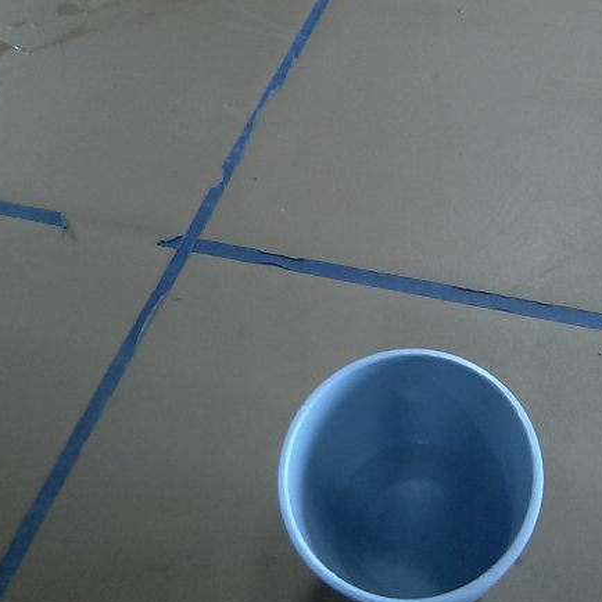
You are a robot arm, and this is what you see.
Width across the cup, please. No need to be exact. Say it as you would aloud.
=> eight centimetres
